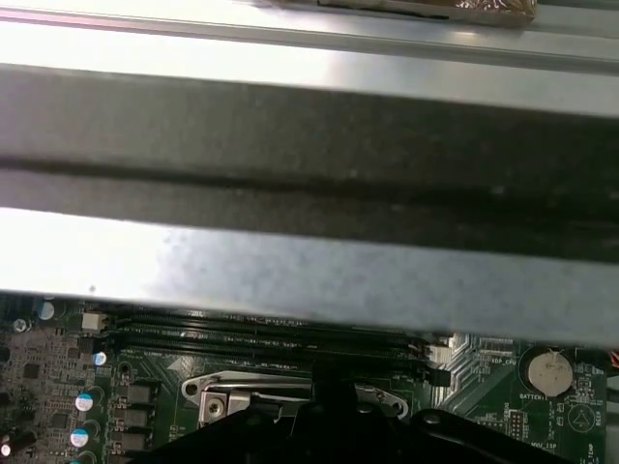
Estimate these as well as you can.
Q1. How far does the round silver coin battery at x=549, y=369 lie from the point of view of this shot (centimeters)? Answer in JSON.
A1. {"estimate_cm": 17.0}

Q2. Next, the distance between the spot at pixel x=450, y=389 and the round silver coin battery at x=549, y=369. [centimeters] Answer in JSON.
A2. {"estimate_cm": 4.5}

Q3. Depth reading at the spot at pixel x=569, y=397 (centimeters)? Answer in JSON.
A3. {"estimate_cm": 17.5}

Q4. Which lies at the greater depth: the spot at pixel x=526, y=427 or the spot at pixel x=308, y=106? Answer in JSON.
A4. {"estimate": "spot at pixel x=526, y=427"}

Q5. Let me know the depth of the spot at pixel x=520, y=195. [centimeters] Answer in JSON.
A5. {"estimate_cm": 3.0}

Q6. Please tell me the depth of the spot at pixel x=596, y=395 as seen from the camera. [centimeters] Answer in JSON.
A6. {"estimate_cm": 17.5}

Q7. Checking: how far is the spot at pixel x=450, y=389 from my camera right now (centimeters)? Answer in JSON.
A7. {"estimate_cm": 17.5}

